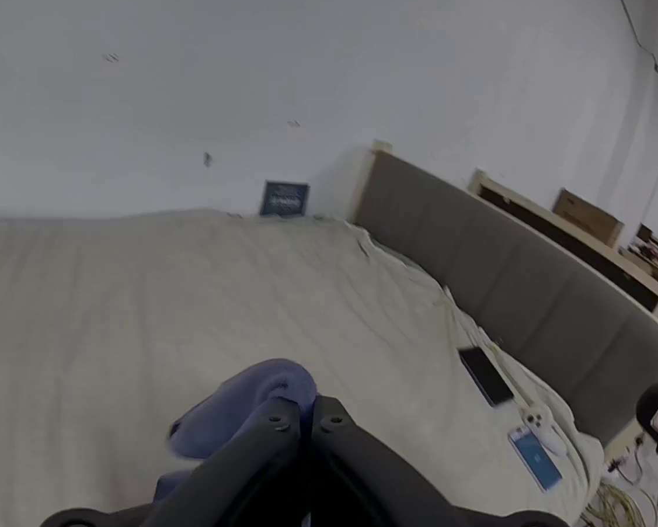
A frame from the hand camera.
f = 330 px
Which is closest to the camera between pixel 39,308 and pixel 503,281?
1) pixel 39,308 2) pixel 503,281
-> 1
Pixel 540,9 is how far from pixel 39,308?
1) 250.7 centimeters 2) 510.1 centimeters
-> 1
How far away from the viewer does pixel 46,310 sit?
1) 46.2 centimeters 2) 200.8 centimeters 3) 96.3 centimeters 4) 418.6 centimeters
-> 1
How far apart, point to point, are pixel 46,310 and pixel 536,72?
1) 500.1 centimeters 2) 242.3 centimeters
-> 2
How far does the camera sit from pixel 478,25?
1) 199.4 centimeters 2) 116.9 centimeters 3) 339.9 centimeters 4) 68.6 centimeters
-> 2
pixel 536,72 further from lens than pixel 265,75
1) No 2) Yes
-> 2
